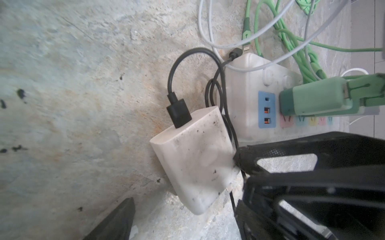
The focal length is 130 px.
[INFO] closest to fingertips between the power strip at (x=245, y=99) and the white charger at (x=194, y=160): white charger
